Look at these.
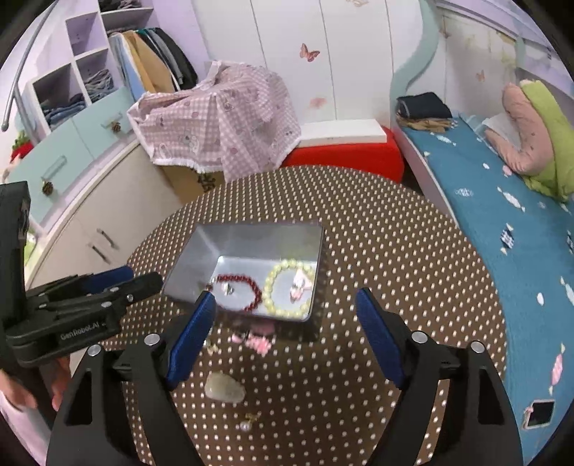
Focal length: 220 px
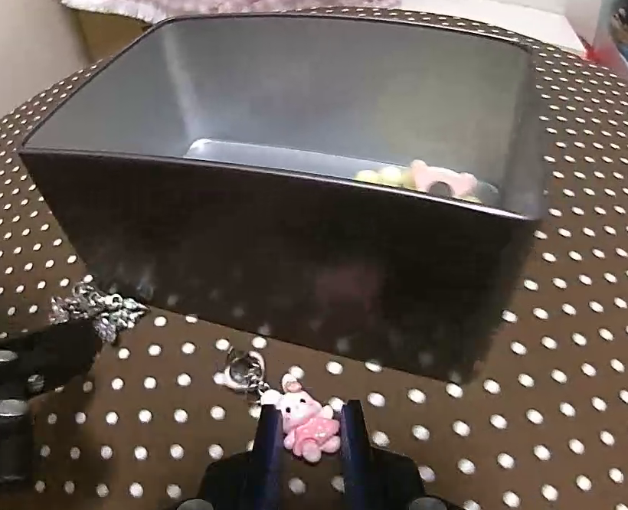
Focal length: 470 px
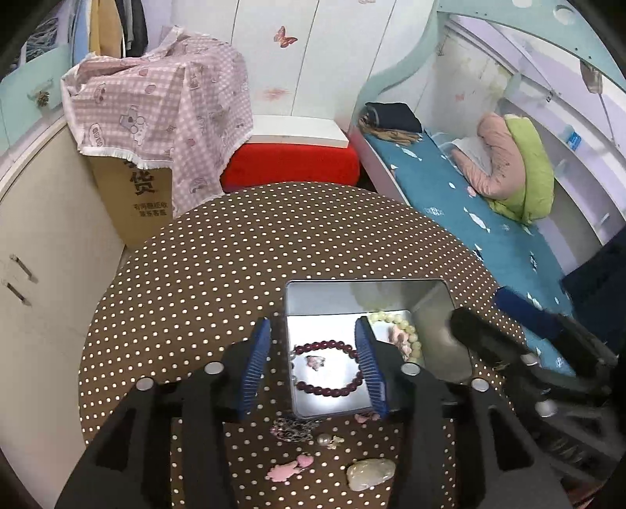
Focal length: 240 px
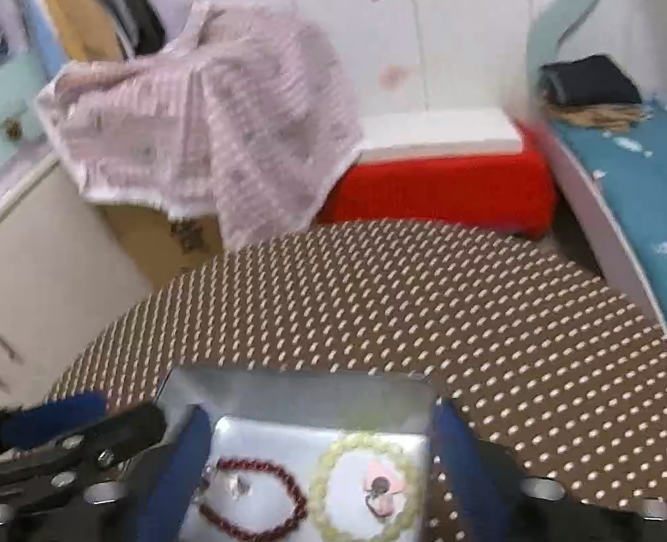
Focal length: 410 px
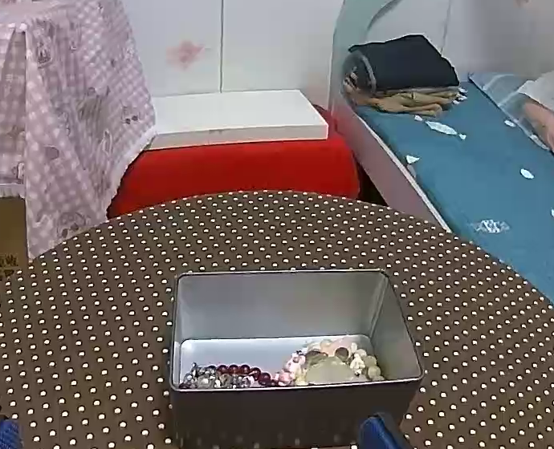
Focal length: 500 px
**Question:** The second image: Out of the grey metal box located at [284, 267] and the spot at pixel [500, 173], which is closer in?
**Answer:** grey metal box located at [284, 267]

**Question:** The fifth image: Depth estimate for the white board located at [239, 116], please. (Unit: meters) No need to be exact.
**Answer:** 1.51

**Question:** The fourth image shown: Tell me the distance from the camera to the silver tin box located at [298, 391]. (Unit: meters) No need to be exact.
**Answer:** 0.21

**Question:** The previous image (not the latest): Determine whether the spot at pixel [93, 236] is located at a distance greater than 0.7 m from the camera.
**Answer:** yes

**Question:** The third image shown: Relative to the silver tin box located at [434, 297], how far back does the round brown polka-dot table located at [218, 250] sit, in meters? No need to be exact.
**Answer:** 0.05

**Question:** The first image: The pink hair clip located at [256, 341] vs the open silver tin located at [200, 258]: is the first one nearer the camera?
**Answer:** yes

